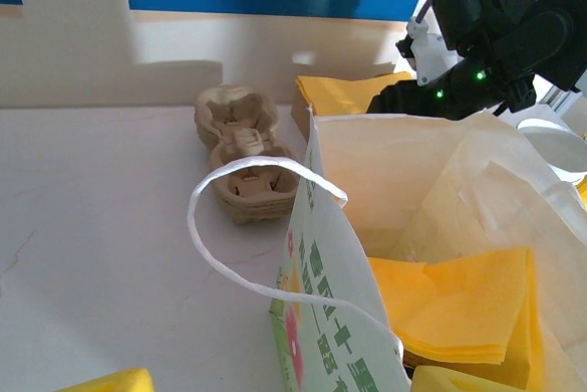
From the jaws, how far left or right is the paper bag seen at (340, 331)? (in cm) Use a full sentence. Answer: The lateral offset of the paper bag seen at (340, 331) from the gripper fingertips is 3.0 cm to the right.
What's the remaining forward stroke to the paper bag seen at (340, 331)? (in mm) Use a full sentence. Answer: The axial distance from the jaws to the paper bag seen at (340, 331) is 88 mm.
